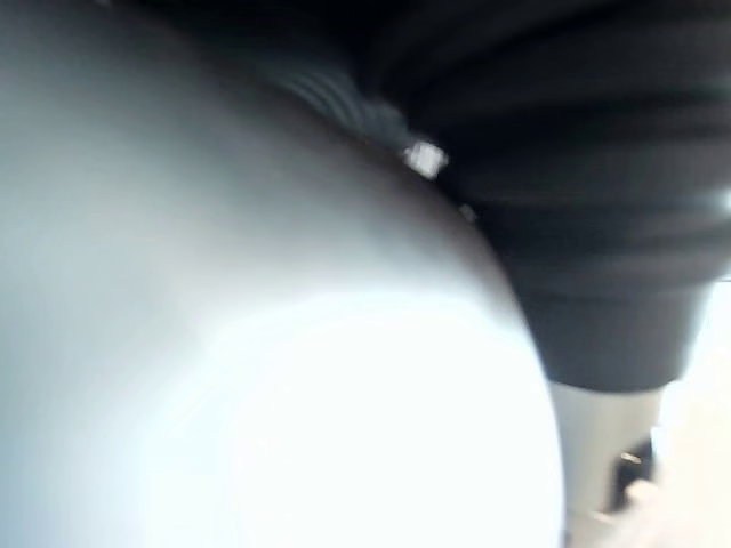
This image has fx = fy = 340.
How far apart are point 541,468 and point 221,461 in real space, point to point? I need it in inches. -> Approximately 2.8 inches
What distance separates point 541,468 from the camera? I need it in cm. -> Approximately 8.2 centimetres
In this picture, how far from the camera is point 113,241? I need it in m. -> Approximately 0.065 metres
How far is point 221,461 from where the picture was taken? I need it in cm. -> Approximately 6.6 centimetres
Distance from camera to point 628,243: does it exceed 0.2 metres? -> No
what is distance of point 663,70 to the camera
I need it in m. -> Approximately 0.063 metres
